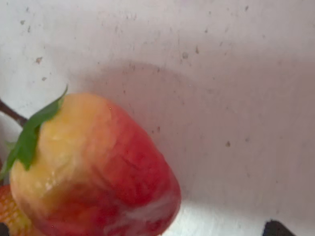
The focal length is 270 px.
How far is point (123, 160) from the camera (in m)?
0.099
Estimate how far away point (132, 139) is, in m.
0.104
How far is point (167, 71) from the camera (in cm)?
13.1
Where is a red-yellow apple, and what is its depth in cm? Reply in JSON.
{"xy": [96, 173], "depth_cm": 9.5}
